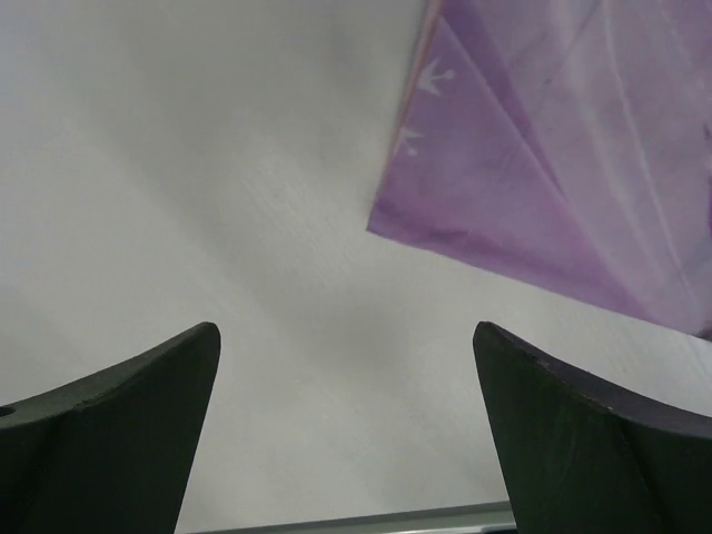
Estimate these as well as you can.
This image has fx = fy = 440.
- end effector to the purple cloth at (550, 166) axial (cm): 6.4
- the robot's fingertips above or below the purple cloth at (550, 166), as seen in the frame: below
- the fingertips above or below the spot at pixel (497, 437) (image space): above
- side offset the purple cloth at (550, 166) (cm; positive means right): +8.2
